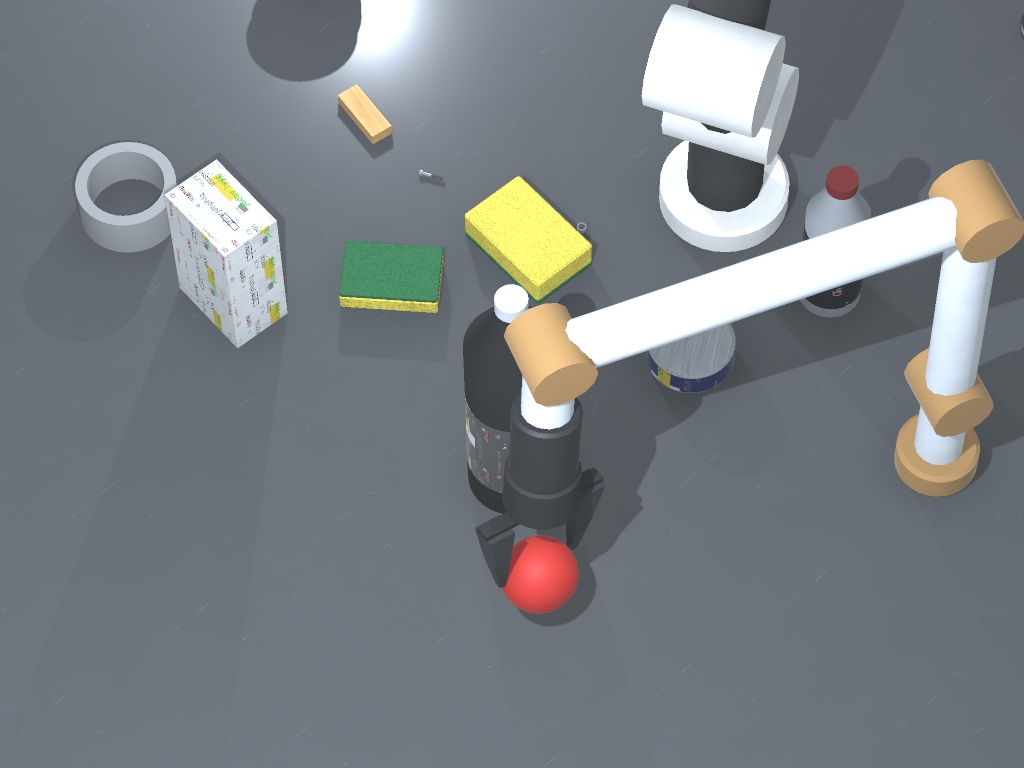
straight-line distance the spot at (x=577, y=442) to the spot at (x=532, y=609) (feet) = 0.7
straight-line distance the block located at (x=364, y=114) to the sponge located at (x=528, y=239) (feet) = 0.8
straight-line distance the spot at (x=92, y=215) to the box located at (x=227, y=253) (feet) = 0.7
